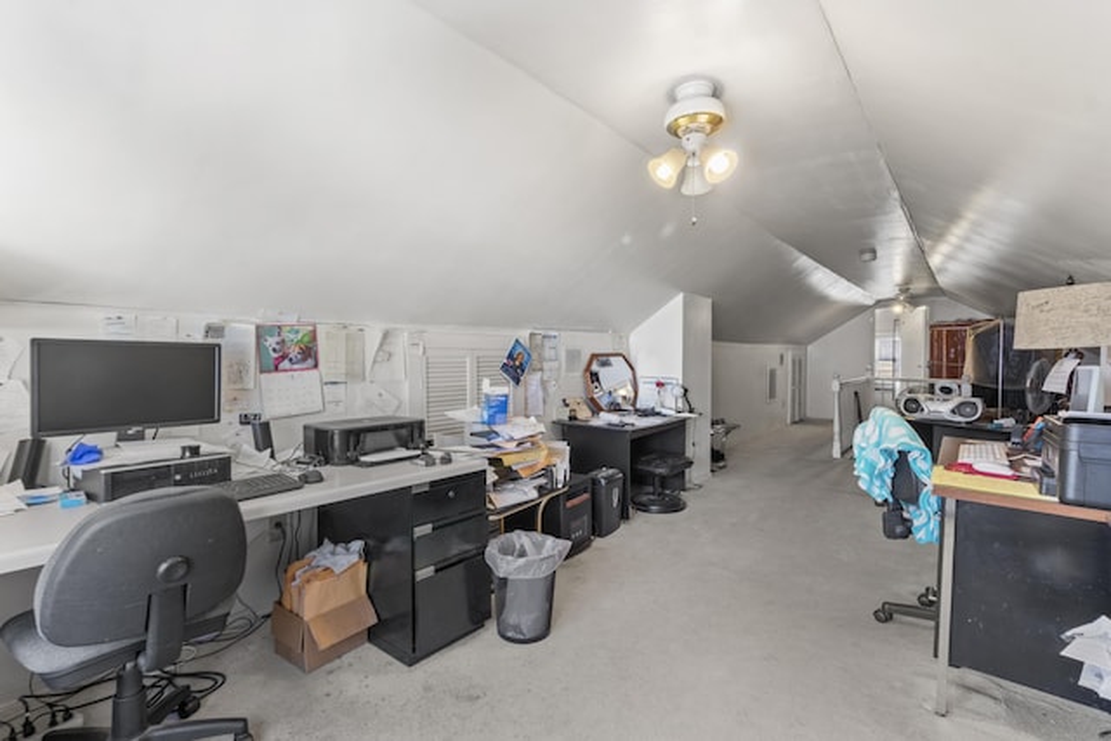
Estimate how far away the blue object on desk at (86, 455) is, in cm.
181.6
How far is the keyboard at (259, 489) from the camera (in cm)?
186.0
